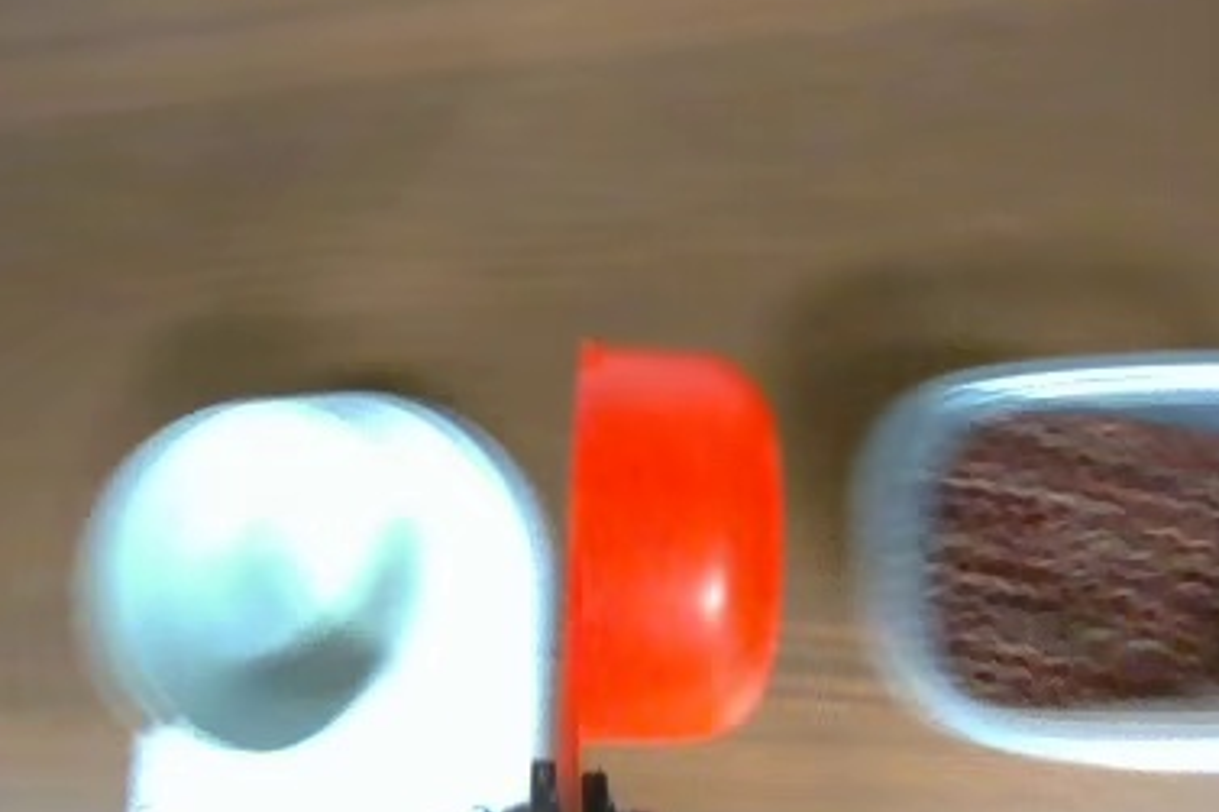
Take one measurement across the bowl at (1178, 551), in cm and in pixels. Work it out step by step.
True span ≈ 12.4 cm
Endpoints: (1178, 354), (1178, 768)
Apparent span = 768 - 354 = 414 px
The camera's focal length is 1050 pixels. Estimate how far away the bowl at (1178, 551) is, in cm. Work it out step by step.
Depth = focal length · true span / apparent span = 1050 · 12.4 / 414 = 31.4 cm
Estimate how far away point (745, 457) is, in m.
0.136
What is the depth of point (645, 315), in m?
0.427
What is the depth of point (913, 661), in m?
0.320
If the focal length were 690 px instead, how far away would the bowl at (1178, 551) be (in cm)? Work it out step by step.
Depth = focal length · true span / apparent span = 690 · 12.4 / 414 = 20.7 cm
